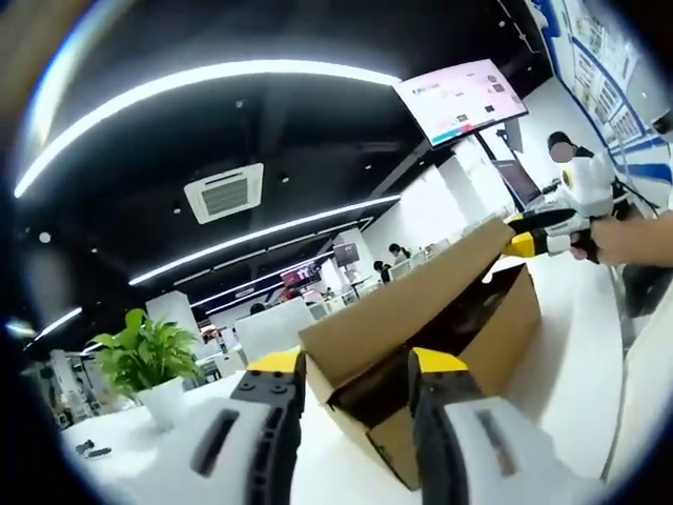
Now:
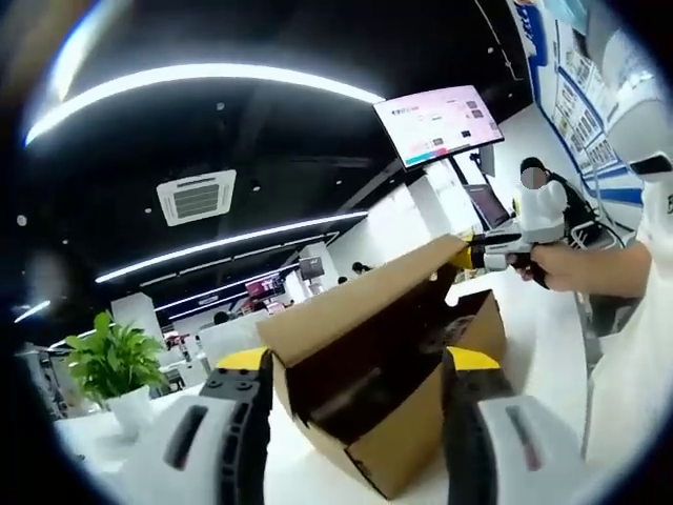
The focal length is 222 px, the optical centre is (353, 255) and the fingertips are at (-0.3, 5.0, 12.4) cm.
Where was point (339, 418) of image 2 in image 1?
[367, 399]
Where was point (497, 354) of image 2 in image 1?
[531, 333]
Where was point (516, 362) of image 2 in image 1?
[551, 341]
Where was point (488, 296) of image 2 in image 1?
[521, 270]
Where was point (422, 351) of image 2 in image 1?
[455, 331]
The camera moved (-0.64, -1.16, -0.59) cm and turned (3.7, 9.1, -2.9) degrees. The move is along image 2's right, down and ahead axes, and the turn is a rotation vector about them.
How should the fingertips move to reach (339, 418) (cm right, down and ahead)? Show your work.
Same point in image 1: (367, 399)
Lens distortion: too large to triangulate
Depth ~ 19.5 cm
Right of the camera ~ -1.5 cm
Down from the camera ~ 17.8 cm
Offset = (right, down, depth) - fingertips = (-1.5, 17.8, 19.5) - (-0.3, 5.0, 12.4) = (-1.2, 12.8, 7.1) cm
Between the fingers? no
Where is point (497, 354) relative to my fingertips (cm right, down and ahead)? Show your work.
Same point in image 1: (531, 333)
Lens distortion: too large to triangulate
Depth ~ 24.5 cm
Right of the camera ~ 20.8 cm
Down from the camera ~ 14.1 cm
Offset = (right, down, depth) - fingertips = (20.8, 14.1, 24.5) - (-0.3, 5.0, 12.4) = (21.1, 9.1, 12.1) cm
Between the fingers? no
